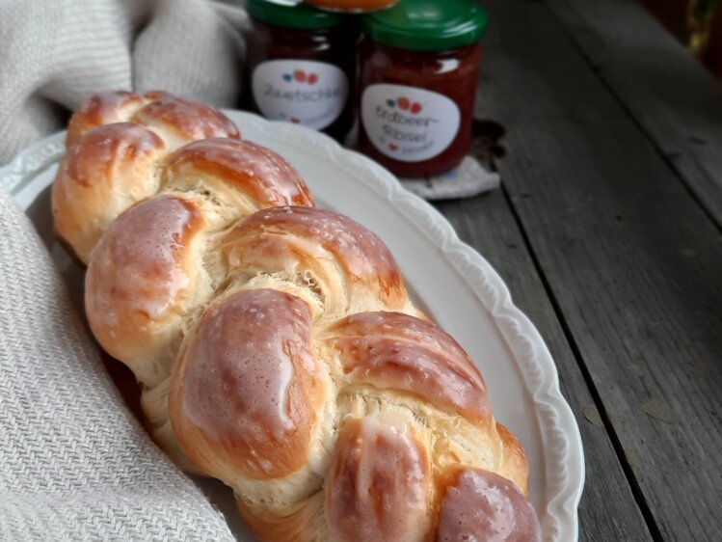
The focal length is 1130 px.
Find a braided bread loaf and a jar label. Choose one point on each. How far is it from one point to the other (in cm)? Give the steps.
Braided bread loaf: at (277, 339), depth ~ 43.7 cm
Jar label: at (409, 121), depth ~ 68.3 cm
Gap in the image plane ~ 13.2 cm
Depth gap = 68.3 - 43.7 = 24.6 cm
Total distance = sqrt(gap in the image plane**2 + depth gap**2) = sqrt(13.2**2 + 24.6**2) = 27.9 cm
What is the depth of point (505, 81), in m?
0.876
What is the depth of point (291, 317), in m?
0.447
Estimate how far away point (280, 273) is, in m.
0.477
